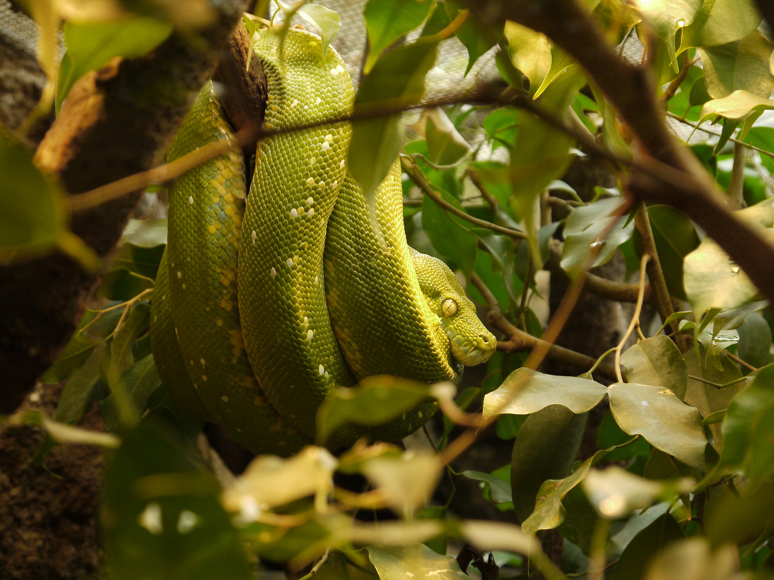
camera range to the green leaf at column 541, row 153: 26.4 centimetres
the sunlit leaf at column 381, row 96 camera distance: 28.3 centimetres
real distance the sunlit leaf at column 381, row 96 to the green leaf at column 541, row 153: 6.4 centimetres
